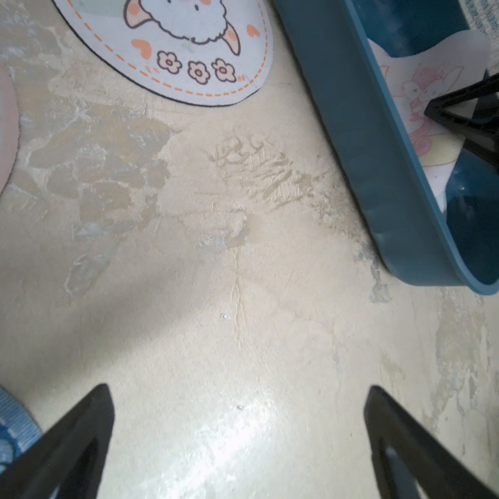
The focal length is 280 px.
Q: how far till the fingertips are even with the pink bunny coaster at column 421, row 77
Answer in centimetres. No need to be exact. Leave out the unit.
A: 28
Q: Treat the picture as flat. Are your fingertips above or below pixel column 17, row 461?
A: Above
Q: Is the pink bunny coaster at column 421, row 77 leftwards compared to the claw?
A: No
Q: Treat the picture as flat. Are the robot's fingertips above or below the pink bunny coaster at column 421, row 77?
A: Below
